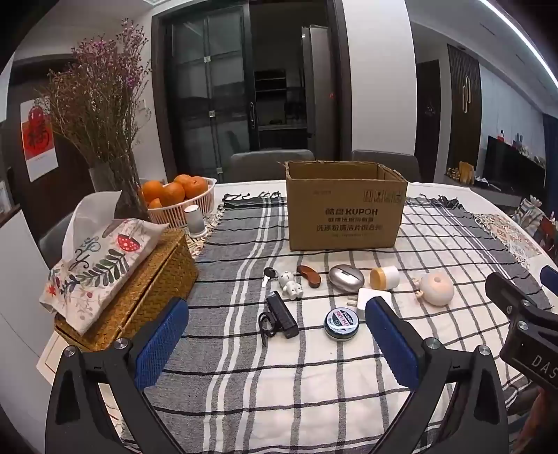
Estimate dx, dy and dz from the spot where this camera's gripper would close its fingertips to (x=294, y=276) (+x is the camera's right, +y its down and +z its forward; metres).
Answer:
(0.032, 0.034, 0.244)

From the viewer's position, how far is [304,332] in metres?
0.276

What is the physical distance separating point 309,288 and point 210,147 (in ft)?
5.498

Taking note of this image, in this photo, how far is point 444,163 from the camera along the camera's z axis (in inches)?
85.57

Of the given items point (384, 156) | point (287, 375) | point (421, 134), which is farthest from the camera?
point (421, 134)

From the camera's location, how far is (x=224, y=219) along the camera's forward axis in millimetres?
573

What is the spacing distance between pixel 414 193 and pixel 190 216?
2.516 feet

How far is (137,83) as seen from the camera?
12.31 inches

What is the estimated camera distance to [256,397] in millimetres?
199

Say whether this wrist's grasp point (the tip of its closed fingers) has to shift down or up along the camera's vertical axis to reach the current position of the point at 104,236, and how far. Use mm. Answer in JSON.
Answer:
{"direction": "up", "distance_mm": 36}

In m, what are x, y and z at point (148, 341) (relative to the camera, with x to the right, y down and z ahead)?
(-0.052, 0.042, 0.068)

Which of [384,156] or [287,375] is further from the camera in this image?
[384,156]

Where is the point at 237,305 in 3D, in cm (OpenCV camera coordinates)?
(-6.3, 10.7, 32.6)

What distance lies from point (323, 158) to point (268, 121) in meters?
0.803

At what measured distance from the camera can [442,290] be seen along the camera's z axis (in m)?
0.267

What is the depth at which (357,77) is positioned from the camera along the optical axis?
118.2cm

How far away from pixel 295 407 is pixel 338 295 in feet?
0.623

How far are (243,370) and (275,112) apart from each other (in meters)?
2.337

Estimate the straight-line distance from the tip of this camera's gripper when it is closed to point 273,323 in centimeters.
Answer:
16.5

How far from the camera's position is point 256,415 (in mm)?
179

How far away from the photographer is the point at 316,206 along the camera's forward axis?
0.375 metres

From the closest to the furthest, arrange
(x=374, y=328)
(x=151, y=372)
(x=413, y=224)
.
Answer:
(x=151, y=372)
(x=374, y=328)
(x=413, y=224)

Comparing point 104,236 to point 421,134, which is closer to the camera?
point 104,236

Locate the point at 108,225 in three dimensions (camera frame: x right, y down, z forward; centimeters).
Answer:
(-25.0, -1.9, 24.6)

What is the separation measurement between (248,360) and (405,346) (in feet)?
0.756

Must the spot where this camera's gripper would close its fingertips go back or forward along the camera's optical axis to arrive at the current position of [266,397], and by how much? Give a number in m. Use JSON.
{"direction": "forward", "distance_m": 0.068}
